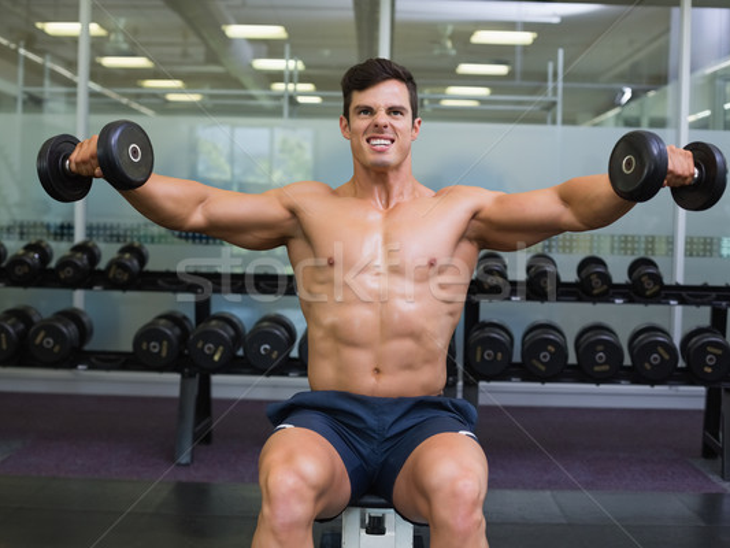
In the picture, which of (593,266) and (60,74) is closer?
(593,266)

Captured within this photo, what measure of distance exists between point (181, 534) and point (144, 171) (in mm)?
1316

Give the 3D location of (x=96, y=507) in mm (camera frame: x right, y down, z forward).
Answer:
(-958, 833, 2643)

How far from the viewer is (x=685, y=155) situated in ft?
5.51

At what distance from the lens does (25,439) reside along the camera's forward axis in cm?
361

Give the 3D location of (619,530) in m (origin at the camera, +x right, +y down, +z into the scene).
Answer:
(0.87, 0.88, 2.53)

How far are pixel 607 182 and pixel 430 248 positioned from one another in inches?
17.8

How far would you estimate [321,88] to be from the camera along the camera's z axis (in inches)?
178

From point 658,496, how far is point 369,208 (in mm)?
1808

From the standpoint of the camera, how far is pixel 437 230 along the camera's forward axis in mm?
1896

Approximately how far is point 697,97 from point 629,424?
6.45 feet

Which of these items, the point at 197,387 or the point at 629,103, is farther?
the point at 629,103

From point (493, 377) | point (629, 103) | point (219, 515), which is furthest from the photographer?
point (629, 103)

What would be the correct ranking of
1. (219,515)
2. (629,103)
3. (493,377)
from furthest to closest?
(629,103) > (493,377) > (219,515)

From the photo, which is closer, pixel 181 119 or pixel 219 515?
pixel 219 515

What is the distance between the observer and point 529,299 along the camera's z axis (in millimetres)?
3435

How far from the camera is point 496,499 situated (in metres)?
2.82

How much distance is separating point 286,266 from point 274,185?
0.50m

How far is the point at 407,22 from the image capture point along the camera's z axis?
14.7 feet

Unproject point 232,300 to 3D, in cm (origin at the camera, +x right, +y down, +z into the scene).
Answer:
(-83, 17, 461)

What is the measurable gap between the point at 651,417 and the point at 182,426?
269cm

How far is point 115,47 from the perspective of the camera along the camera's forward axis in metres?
4.56

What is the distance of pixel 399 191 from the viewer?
197 centimetres
